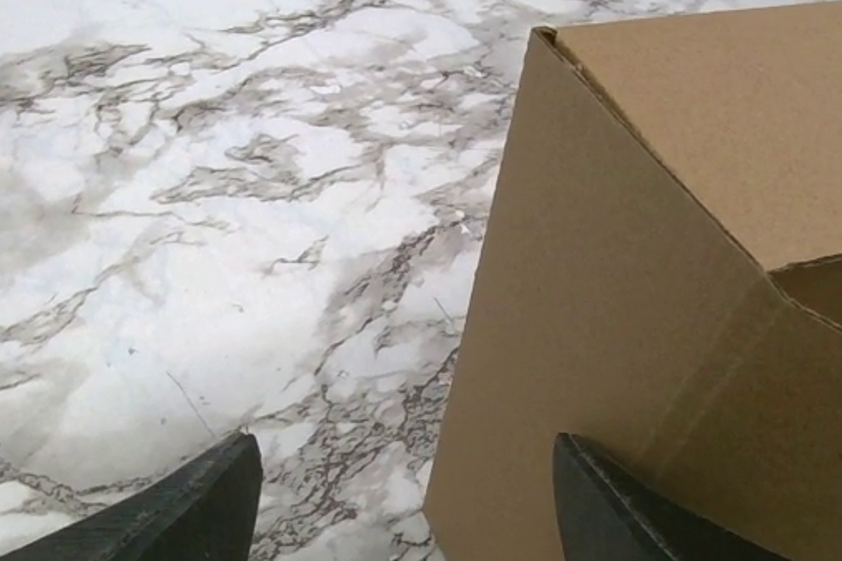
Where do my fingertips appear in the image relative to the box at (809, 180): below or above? below
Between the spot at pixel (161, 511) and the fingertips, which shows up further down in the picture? the spot at pixel (161, 511)
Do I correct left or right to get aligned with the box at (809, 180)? right
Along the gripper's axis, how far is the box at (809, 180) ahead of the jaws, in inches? 0.4
